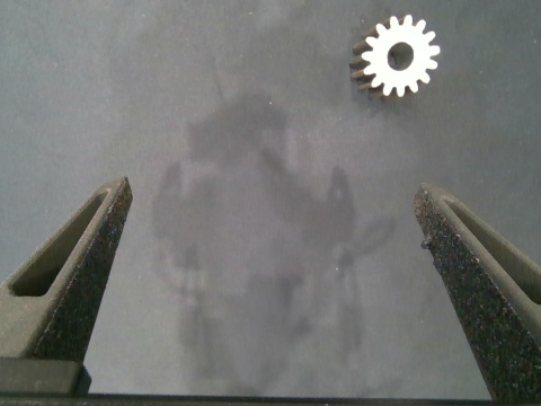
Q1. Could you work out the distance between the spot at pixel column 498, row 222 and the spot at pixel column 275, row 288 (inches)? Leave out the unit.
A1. 6.3

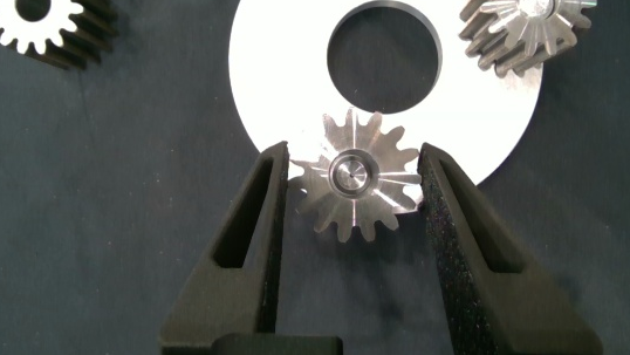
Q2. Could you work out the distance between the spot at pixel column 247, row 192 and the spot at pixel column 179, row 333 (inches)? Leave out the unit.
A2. 1.5

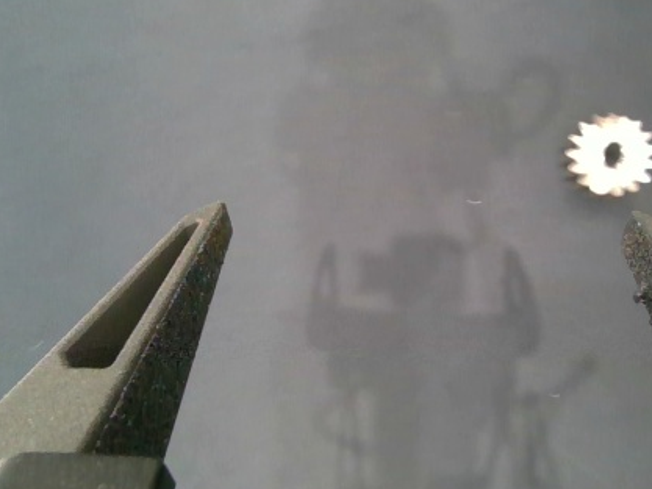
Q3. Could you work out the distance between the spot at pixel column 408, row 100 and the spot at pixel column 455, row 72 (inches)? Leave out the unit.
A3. 1.2

